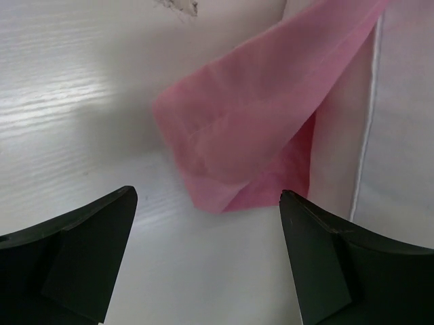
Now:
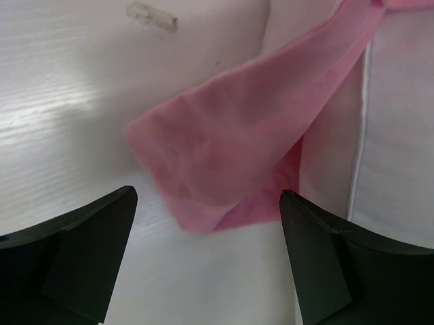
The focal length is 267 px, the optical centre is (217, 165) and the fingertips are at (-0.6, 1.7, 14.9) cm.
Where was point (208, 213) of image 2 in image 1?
[221, 192]
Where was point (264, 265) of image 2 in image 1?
[269, 254]
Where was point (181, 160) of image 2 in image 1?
[200, 134]
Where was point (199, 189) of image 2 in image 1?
[214, 166]
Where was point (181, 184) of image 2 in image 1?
[199, 160]
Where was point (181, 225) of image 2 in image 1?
[194, 204]
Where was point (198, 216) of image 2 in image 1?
[211, 195]
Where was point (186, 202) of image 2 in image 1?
[201, 180]
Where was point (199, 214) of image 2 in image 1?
[213, 193]
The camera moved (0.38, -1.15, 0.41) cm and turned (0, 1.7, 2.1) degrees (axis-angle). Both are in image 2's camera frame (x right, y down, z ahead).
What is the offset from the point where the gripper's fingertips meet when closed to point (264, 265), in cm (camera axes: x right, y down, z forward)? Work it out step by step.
Same point in image 1: (269, 254)
Lens distortion: small, but the parallax is too slight for a reliable depth
Depth ≈ 24.1 cm
Right of the camera ≈ 4.3 cm
Down from the camera ≈ 9.2 cm
From the fingertips = (right, down, depth) - fingertips = (4.3, 9.2, 24.1) - (-0.6, 1.7, 14.9) = (4.9, 7.5, 9.2) cm
Between the fingers? no
